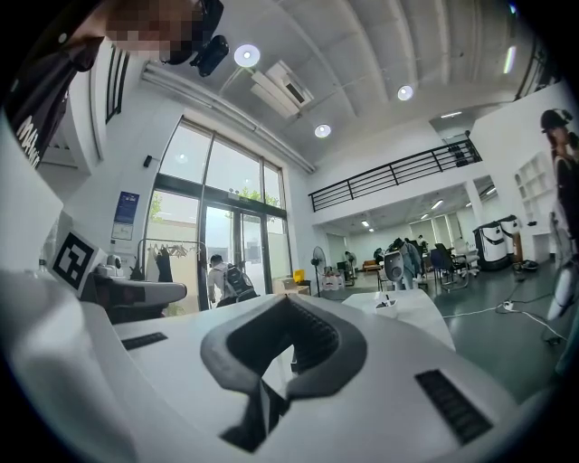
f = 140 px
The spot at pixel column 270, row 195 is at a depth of 13.3 feet.
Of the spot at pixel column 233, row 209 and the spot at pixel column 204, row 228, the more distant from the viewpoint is the spot at pixel column 233, row 209.
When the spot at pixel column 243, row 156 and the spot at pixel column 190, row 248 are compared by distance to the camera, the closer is the spot at pixel column 190, row 248.
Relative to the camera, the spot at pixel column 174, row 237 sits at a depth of 6.1 feet.
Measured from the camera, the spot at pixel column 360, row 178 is 13.1 feet away.
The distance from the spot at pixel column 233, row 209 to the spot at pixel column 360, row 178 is 12.8 feet.
